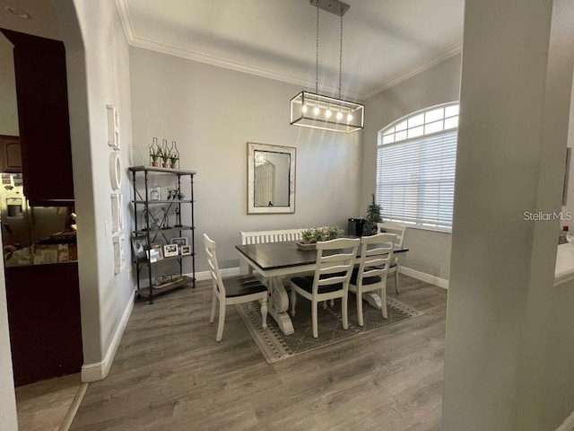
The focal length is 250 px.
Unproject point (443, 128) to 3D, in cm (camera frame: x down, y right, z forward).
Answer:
(-128, 231, 368)

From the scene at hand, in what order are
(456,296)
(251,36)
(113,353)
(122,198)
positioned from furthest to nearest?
(251,36) → (122,198) → (113,353) → (456,296)

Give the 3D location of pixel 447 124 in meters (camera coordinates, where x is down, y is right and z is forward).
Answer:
(-1.33, 2.33, 3.64)

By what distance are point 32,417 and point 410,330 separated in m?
3.01

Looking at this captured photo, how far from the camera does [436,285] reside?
3.80 meters

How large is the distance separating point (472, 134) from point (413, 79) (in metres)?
3.82

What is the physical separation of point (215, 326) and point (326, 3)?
141 inches

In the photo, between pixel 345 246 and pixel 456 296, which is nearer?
pixel 456 296

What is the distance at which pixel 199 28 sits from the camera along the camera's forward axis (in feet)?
10.2

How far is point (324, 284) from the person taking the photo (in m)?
2.39

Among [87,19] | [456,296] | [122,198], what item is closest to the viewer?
[456,296]

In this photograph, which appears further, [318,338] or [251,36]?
[251,36]

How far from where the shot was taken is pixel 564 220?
8.06 feet

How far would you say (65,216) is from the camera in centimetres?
235

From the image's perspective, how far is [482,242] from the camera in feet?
3.35

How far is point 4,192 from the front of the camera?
3.05 meters

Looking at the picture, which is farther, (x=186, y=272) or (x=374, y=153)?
(x=374, y=153)

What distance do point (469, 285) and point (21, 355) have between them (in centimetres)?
285

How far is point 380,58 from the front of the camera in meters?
3.74

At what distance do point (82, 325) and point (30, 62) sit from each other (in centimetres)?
191

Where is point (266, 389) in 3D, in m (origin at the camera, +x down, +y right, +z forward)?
(1.23, -0.14, 1.77)

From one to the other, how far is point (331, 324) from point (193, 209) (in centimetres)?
242

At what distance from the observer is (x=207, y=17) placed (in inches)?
115
